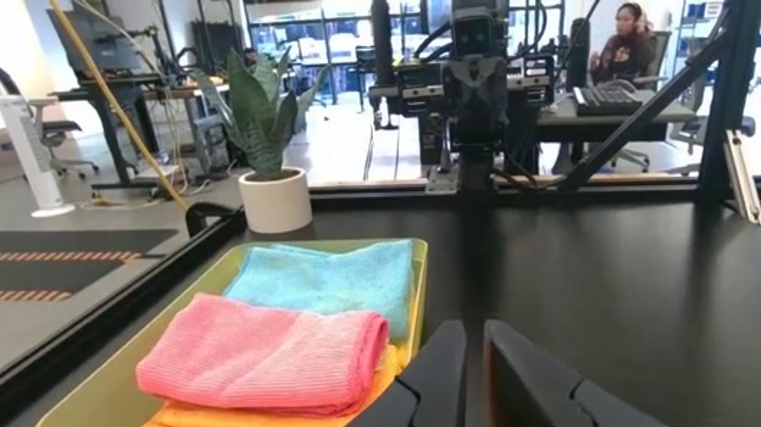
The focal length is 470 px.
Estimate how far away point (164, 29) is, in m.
3.87
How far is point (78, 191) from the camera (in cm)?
402.9
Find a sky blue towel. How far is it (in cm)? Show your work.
Pixel: (292, 278)
Edge pixels: (226, 289), (409, 289)
Apparent size = 409 - 226 = 183 px
Actual size: about 14.8 cm
Depth = focal length * actual size / apparent size = 470 * 14.8 / 183 = 38.0 cm
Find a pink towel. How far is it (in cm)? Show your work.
Pixel: (242, 357)
Edge pixels: (156, 345), (375, 368)
Apparent size = sqrt((375 - 156)^2 + (368 - 345)^2) = 220 px
Actual size: about 14.1 cm
Depth = focal length * actual size / apparent size = 470 * 14.1 / 220 = 30.1 cm
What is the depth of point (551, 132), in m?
1.17
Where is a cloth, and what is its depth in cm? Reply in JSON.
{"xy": [184, 421], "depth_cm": 28.8}
